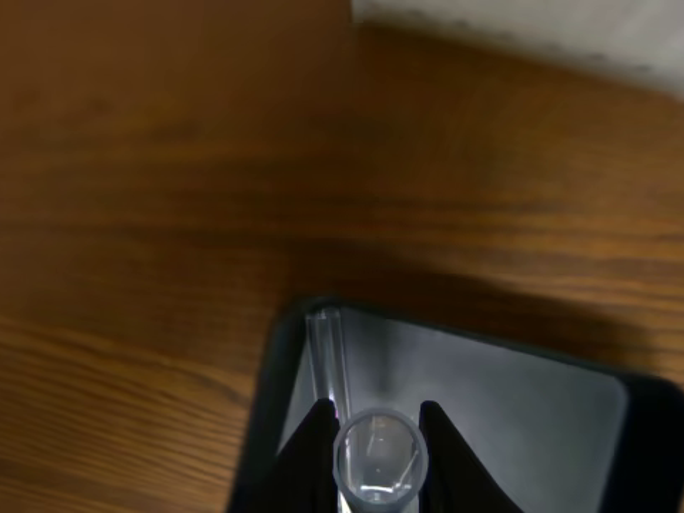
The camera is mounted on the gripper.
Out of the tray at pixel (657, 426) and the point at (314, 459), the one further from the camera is the tray at pixel (657, 426).
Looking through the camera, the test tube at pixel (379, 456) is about 86 millimetres away.
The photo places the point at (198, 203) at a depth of 246 millimetres.
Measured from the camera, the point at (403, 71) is 238 millimetres away.
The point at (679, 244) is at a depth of 222 millimetres.
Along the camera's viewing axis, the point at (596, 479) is 221 millimetres out.
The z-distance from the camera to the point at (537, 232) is 228 millimetres.
